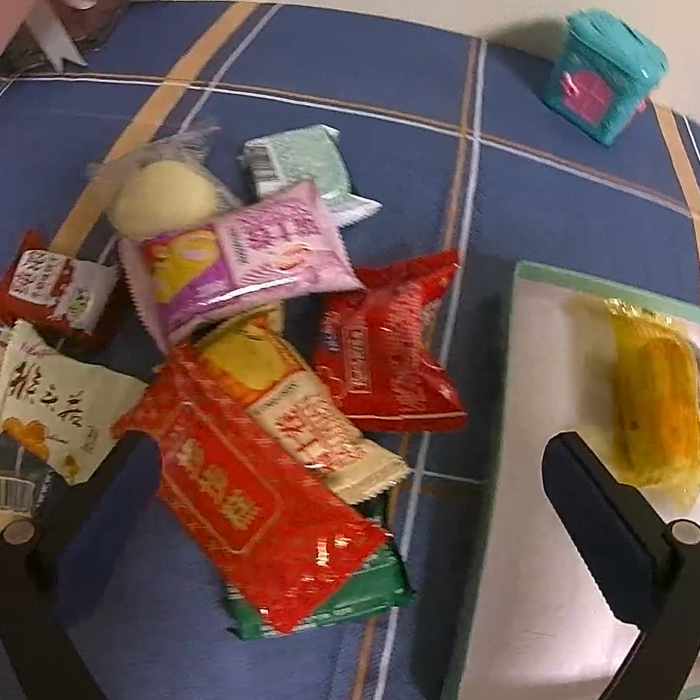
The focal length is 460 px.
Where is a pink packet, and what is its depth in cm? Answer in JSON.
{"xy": [247, 256], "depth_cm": 19.3}
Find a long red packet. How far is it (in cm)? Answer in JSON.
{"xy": [247, 487], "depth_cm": 15.3}
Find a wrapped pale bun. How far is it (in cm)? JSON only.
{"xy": [161, 196], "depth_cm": 21.5}
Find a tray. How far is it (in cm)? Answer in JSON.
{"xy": [660, 306], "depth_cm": 21.7}
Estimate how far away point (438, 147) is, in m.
0.290
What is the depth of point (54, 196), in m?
0.256
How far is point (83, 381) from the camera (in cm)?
19.1
